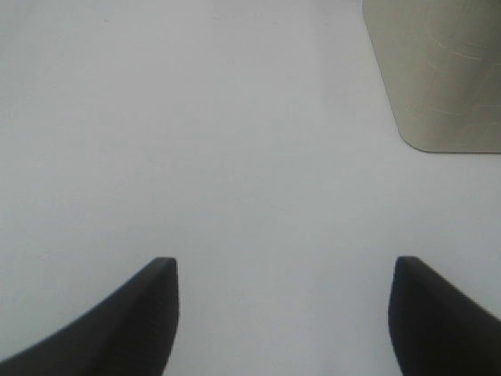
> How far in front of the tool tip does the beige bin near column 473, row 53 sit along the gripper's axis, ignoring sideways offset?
Approximately 270 mm.
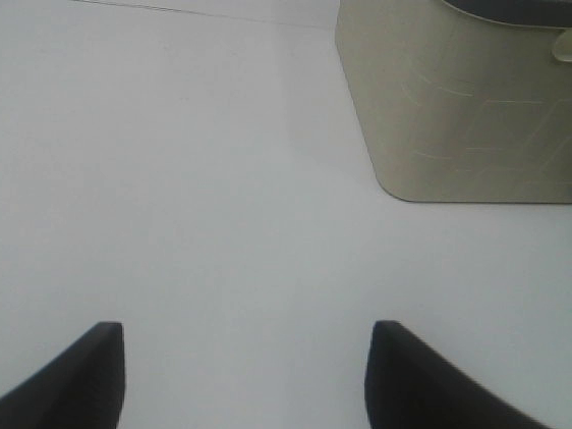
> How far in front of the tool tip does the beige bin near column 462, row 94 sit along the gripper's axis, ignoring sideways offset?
Approximately 272 mm.
